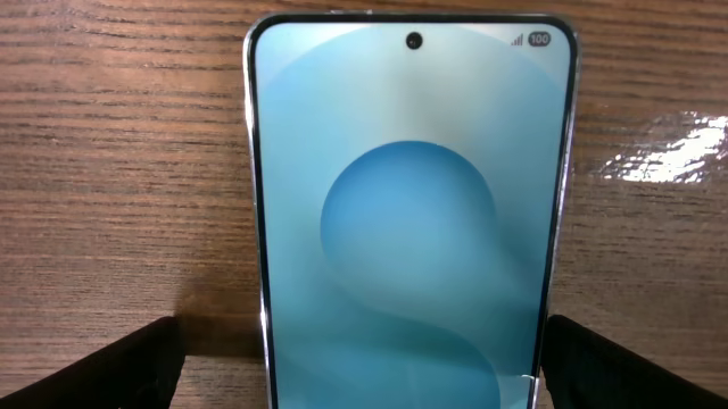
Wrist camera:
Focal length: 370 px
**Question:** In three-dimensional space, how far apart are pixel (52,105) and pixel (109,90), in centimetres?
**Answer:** 1.4 centimetres.

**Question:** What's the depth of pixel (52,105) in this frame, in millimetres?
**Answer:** 85 millimetres.

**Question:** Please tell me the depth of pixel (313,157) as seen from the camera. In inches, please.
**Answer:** 3.3 inches.

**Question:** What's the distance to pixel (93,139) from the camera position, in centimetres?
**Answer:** 8.7 centimetres.

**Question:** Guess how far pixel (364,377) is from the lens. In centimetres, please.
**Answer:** 9.7 centimetres.

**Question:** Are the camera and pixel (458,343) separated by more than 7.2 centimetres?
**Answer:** Yes.

